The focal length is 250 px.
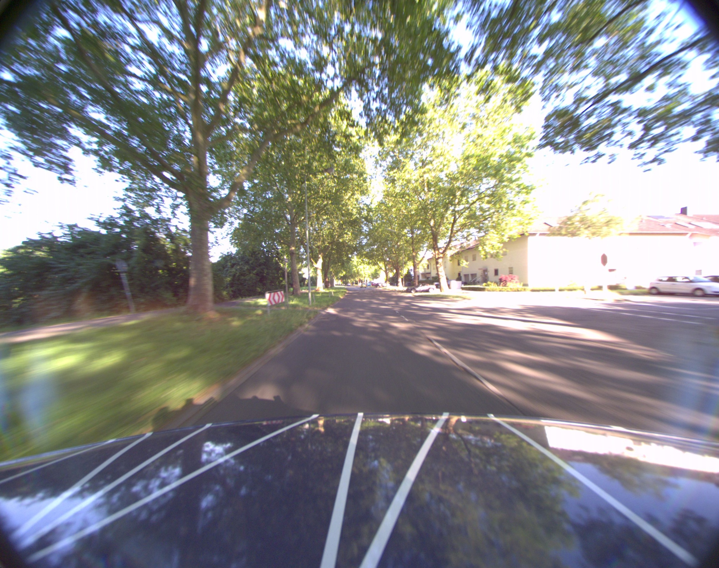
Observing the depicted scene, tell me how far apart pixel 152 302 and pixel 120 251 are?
3703mm

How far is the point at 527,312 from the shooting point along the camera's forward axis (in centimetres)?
1236

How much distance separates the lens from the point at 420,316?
12.1 m

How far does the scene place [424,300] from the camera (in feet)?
68.1

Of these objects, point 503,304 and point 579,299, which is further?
point 579,299

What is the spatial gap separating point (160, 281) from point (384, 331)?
16.0m

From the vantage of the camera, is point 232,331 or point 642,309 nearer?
point 232,331

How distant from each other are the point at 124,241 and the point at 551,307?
26.4 metres

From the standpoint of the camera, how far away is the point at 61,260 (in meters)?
13.9

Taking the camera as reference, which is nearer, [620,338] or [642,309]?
[620,338]

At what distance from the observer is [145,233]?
15976 mm

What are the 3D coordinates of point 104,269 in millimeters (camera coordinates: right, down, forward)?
(-14165, -966, 13974)

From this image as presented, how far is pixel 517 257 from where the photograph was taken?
31745mm

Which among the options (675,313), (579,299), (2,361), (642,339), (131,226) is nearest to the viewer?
(2,361)

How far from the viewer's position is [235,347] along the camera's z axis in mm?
6102

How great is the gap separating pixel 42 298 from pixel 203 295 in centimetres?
988

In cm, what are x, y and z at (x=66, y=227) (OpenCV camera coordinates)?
(-1882, -381, 1617)

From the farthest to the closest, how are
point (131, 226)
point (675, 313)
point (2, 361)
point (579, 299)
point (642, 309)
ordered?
point (579, 299), point (131, 226), point (642, 309), point (675, 313), point (2, 361)

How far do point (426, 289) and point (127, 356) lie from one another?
103 feet

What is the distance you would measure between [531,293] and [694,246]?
24.2m

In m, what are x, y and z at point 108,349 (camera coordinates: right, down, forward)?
(-5.67, 1.42, 5.67)

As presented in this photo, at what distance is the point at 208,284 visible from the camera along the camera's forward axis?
10.1 m

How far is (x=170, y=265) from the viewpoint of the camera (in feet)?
56.6
